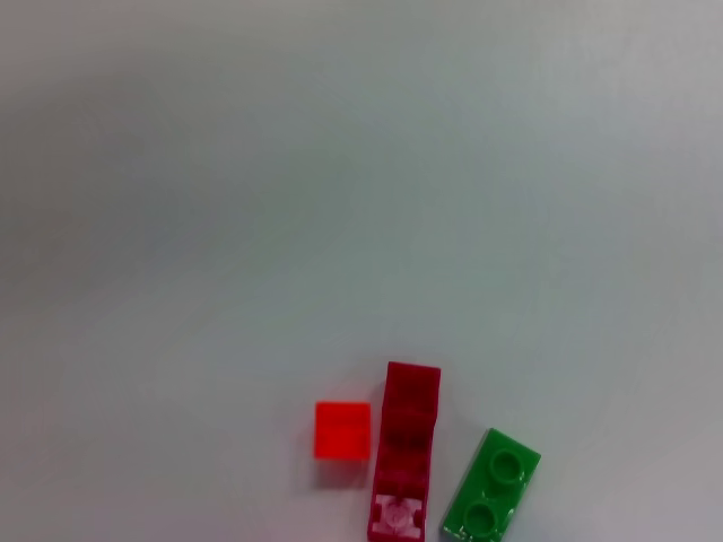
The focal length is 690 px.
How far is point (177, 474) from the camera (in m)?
0.203
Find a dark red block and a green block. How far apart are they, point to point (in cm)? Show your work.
Dark red block: at (407, 446), depth ≈ 19.6 cm
Green block: at (494, 497), depth ≈ 19.0 cm
Offset across the image ≈ 2.6 cm
Depth offset = 19.6 - 19.0 = 0.6 cm
Distance = √(offset across the image² + depth offset²) = √(2.6² + 0.6²) = 2.7 cm
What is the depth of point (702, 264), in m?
0.211
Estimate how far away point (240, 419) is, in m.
0.206
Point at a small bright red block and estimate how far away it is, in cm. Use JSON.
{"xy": [341, 429], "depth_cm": 19.5}
